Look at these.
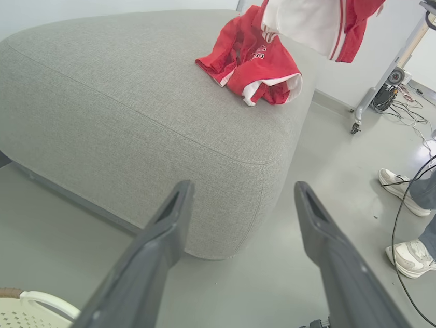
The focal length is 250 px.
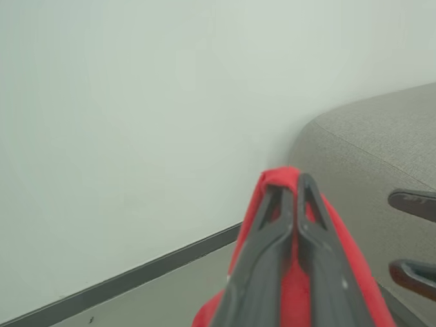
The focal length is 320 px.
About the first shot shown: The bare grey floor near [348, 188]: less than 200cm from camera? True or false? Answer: True
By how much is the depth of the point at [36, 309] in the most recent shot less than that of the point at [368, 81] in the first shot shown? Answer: 82.1cm
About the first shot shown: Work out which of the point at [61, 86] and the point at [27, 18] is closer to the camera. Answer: The point at [61, 86]
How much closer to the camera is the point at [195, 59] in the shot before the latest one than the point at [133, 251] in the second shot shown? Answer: 16.0cm
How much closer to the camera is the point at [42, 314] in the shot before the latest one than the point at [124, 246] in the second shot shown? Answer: 32.2cm
